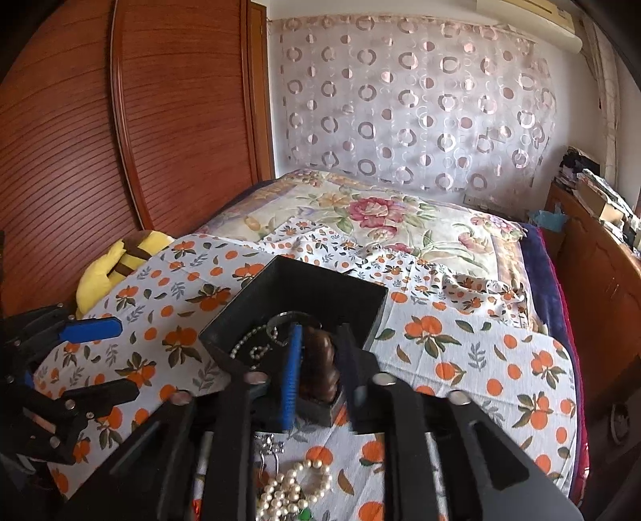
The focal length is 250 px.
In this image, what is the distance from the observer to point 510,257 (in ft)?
2.590

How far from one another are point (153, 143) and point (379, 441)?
40.54 inches

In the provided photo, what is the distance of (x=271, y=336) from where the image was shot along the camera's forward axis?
0.733ft

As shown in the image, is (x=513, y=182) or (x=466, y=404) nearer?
(x=466, y=404)

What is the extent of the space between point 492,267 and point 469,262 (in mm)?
102

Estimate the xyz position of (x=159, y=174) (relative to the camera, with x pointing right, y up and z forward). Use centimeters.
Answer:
(-60.9, 36.8, 74.7)

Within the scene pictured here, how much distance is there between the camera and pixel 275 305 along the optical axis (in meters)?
0.279

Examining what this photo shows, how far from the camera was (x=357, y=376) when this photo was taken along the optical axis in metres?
0.080

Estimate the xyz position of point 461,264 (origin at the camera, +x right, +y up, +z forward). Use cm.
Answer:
(49.6, 2.0, 75.8)

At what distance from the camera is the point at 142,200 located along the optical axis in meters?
0.706

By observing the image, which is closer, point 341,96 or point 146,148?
point 146,148

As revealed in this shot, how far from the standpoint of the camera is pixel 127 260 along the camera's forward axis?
0.492 meters

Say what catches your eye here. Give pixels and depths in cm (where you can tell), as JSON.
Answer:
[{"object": "brown beads", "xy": [318, 367], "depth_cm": 12.1}, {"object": "wooden wardrobe", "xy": [119, 140]}, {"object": "small pearl chain", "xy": [253, 356]}]

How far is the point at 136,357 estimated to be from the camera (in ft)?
0.727

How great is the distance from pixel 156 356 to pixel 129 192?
77.7 centimetres

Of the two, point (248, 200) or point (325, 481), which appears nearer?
point (325, 481)

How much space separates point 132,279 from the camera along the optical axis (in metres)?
0.334

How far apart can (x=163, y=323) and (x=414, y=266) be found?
0.704 metres
